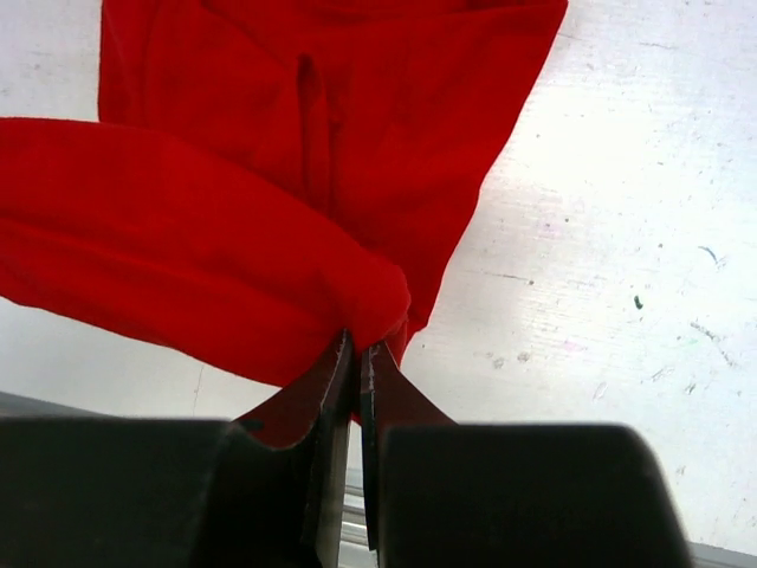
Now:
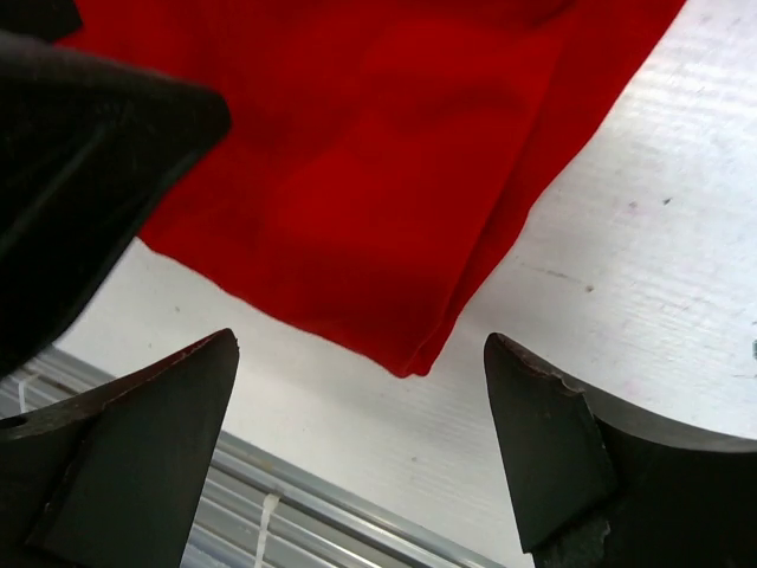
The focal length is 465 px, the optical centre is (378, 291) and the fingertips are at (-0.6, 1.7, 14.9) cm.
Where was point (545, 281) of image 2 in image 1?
[503, 282]
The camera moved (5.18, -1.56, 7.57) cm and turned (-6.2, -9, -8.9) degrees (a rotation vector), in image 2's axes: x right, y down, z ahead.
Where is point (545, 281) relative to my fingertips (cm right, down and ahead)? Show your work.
In image 1: (503, 282)
Lens distortion: small
With the camera's turn undone = (503, 282) rotated by (6.2, 9, 8.9) degrees = (590, 256)
Disparity in x = 590 − 545 = 45 px
Pixels from centre = 590 − 378 = 212 px
Depth = (focal length × move right − pixels from centre × move ahead) / disparity = (465 × 5.18 − 212 × 7.57) / 45 = (2408.7 − 1604.84) / 45 = 803.86 / 45 = 17.9 cm
Right of the camera = (x − centre x) × depth / focal length = (545 − 378) × 17.9 / 465 = 6.4 cm
Down from the camera = (y − centre y) × depth / focal length = (281 − 291) × 17.9 / 465 = -0.4 cm
Offset = (right, down, depth) − fingertips = (6.4, -0.4, 17.9) − (-0.6, 1.7, 14.9) = (7.0, -2.1, 3.0) cm
Between the fingers? no
